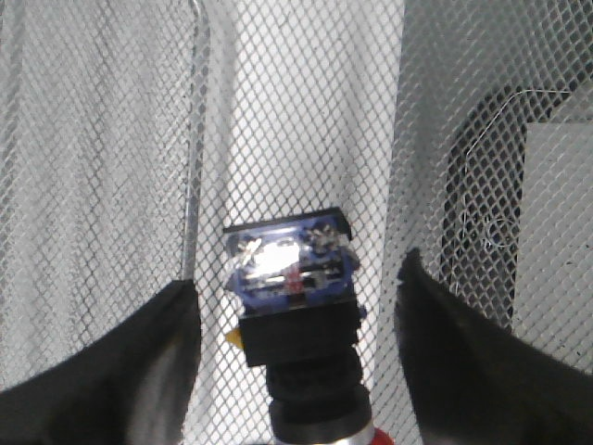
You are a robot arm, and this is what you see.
What's the camera's distance to the spot at 185,244, in centimeters? Digits only.
=> 24.8
What's the as-the-crow-flies distance from the spot at 391,255 to the spot at 185,244, in centimeters? Digits only.
=> 11.1
Report the depth value at the spot at 461,345. (Unit: centimeters) Digits only.
=> 8.4
Is it the case that the spot at 119,192 is closer to the camera than the spot at 362,410?
=> no
Please report the distance between the lens and the spot at 146,148. (Unit: centimeters) Digits only.
=> 24.4
